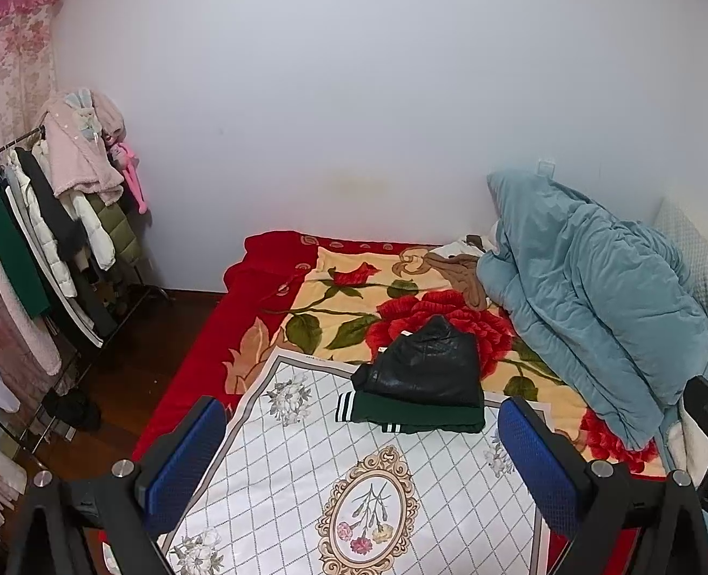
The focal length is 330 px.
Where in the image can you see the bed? 184,399
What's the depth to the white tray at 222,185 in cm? no white tray in this image
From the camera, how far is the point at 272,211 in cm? roughly 167 centimeters
